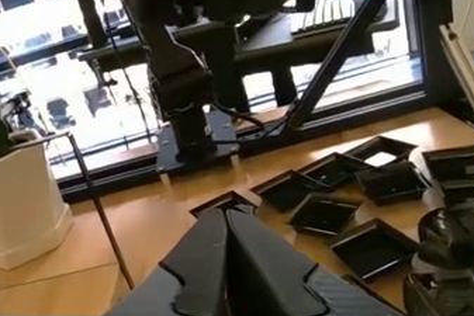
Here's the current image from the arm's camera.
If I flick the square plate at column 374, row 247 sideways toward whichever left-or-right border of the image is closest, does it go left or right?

Right.

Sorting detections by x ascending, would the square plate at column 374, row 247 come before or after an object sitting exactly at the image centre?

After.

